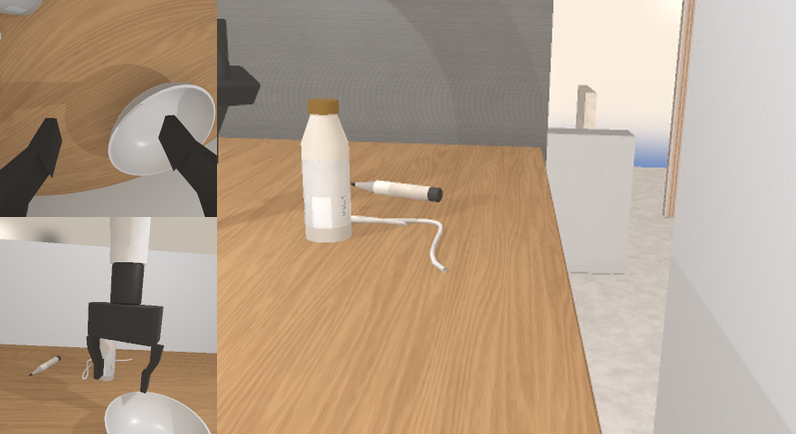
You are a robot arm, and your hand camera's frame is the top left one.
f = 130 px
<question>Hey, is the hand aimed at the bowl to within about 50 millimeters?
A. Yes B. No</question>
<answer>B</answer>
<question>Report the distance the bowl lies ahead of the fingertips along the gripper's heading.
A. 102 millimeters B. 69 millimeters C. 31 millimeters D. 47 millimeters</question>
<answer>B</answer>
